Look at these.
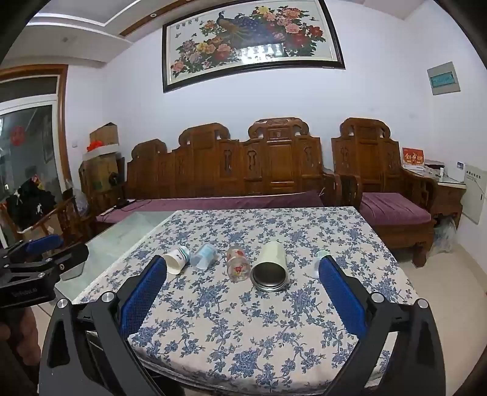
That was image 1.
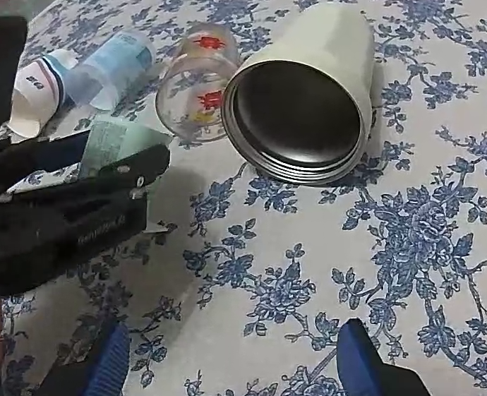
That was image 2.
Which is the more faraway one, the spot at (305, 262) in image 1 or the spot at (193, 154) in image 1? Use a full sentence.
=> Looking at the spot at (305, 262) in image 1 and the spot at (193, 154) in image 1, the one further back is the spot at (193, 154) in image 1.
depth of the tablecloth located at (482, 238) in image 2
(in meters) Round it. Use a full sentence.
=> The tablecloth located at (482, 238) in image 2 is at a depth of 0.23 metres.
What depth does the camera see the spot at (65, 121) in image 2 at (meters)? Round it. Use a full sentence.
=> The spot at (65, 121) in image 2 is at a depth of 0.41 metres.
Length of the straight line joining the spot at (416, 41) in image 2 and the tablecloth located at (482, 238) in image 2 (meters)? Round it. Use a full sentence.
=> The spot at (416, 41) in image 2 and the tablecloth located at (482, 238) in image 2 sit about 0.23 metres from each other.
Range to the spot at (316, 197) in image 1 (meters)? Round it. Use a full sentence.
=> Looking through the camera, the spot at (316, 197) in image 1 is about 1.35 metres away.
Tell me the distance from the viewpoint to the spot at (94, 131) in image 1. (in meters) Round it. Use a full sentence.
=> The z-distance from the camera to the spot at (94, 131) in image 1 is 1.74 metres.
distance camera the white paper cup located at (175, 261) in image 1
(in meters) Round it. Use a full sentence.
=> The scene depth at the white paper cup located at (175, 261) in image 1 is 0.51 metres.
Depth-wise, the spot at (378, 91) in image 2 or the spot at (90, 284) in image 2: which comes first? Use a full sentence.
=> The nearer to the camera, of the spot at (378, 91) in image 2 and the spot at (90, 284) in image 2, is the spot at (90, 284) in image 2.
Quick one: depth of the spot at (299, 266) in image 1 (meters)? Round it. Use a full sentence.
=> As far as I can tell, the spot at (299, 266) in image 1 is 0.51 metres from the camera.
